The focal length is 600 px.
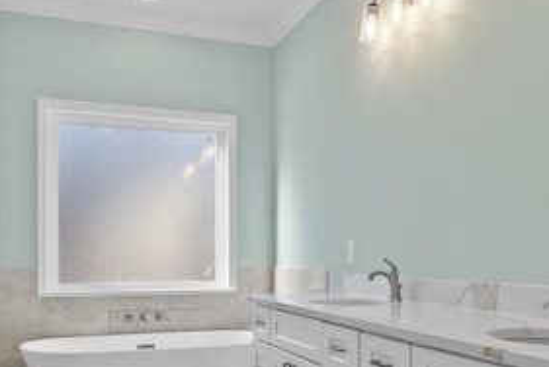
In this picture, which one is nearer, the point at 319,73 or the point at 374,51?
the point at 374,51

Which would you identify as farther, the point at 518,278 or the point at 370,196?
the point at 370,196

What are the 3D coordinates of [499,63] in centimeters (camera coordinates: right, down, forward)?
(81, -43, 217)

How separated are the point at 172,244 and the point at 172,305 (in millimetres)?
456

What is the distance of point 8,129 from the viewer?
3.99 m

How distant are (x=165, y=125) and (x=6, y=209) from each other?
1.19 metres

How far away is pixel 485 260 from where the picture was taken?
7.13 feet

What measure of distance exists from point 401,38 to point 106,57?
7.39 ft

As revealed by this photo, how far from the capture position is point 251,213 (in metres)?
4.50

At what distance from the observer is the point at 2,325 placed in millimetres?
3823

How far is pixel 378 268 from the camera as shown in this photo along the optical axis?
294cm

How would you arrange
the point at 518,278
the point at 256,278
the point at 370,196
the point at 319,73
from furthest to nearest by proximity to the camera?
the point at 256,278 → the point at 319,73 → the point at 370,196 → the point at 518,278

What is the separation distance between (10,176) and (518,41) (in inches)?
126

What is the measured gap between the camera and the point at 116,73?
428 cm

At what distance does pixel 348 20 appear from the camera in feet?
11.1

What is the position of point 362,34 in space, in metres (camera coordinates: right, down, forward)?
(0.44, -0.72, 3.01)

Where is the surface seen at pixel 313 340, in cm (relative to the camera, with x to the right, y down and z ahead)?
(15, 60, 221)

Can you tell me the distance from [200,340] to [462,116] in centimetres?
249

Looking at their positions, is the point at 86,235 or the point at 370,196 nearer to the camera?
the point at 370,196

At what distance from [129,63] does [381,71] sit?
204 centimetres

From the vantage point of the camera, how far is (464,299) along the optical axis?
224 cm

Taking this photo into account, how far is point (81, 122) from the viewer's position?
424 cm

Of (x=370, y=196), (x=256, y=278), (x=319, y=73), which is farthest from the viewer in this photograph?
(x=256, y=278)
